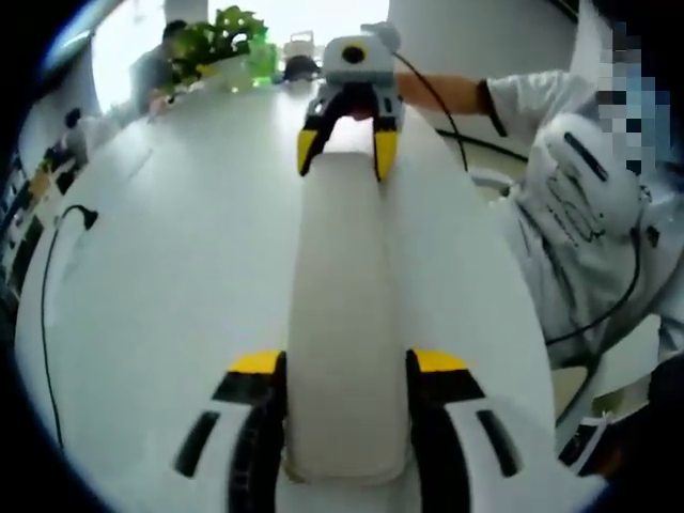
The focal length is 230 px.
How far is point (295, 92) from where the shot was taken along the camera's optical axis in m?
0.466

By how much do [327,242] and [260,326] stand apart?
0.072 metres

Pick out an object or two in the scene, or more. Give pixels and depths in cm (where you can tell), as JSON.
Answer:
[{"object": "white printed T-shirt", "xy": [583, 203]}, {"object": "green potted plant", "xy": [219, 37]}, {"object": "black cable", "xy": [44, 289]}, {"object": "white tabletop", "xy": [182, 278], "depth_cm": 14.7}]

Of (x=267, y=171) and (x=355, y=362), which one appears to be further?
(x=267, y=171)

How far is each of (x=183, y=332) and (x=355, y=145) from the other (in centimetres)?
28.7

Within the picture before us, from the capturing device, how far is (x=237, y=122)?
33.5 cm

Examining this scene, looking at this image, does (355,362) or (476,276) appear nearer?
(355,362)

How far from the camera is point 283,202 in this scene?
0.665ft

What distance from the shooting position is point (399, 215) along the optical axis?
7.99 inches

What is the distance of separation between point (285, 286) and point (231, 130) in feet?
1.081

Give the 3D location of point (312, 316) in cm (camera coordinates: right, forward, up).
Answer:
(-1.7, 10.1, -2.9)

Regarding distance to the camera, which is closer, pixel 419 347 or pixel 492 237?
pixel 419 347

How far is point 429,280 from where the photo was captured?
0.164 meters

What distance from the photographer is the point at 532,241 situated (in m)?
0.211

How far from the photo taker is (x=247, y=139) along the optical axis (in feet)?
0.937

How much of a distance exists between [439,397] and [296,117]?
0.428m

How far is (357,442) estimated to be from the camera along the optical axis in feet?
0.214

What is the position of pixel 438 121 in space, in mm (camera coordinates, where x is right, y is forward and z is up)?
(934, 1901, 1387)
